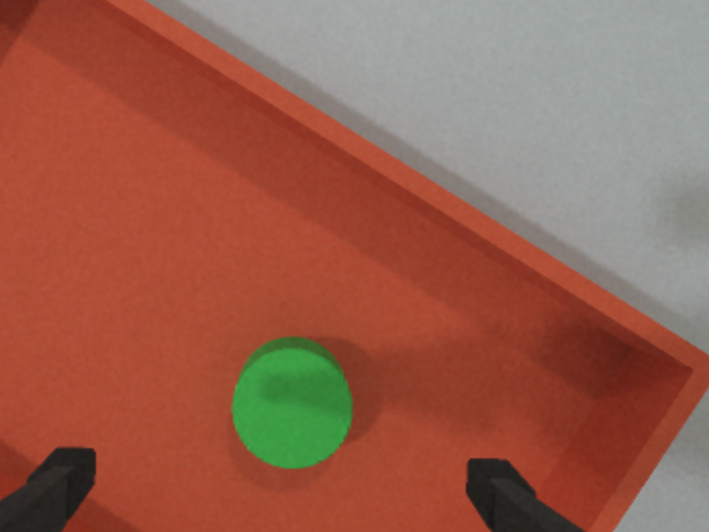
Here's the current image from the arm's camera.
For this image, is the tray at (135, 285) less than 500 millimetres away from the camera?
Yes
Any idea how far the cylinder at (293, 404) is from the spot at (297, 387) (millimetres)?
6
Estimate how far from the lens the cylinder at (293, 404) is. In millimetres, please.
206
